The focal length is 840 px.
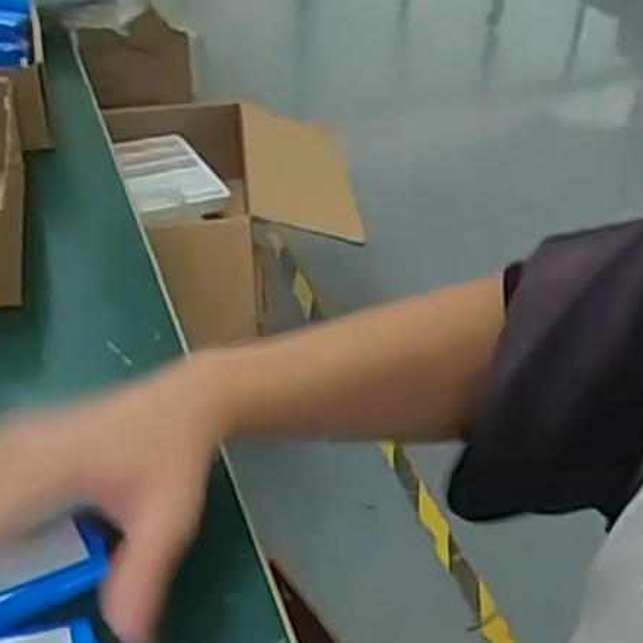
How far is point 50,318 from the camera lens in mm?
547

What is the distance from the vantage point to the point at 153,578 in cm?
33.1

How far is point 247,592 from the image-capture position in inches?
14.58

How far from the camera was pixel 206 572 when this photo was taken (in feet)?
1.233

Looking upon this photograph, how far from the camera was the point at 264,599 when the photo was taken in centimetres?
37.0

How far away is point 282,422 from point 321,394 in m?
0.023

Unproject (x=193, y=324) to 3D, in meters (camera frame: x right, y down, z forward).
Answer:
(-0.219, 0.007, 1.413)

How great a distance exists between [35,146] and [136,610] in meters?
0.492

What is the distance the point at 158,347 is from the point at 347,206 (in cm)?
149.3

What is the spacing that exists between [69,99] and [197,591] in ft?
1.892

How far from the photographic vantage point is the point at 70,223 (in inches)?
25.11

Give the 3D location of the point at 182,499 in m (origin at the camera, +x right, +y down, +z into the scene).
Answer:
(-0.061, 0.078, 0.357)

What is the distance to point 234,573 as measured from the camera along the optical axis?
1.241 feet

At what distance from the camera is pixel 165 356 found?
1.700 feet

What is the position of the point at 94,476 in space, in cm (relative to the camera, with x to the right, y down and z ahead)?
(-9.8, 6.6, 34.7)

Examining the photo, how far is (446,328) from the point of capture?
43.0 centimetres

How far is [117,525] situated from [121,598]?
0.032 metres

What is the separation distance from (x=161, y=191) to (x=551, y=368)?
1199 mm
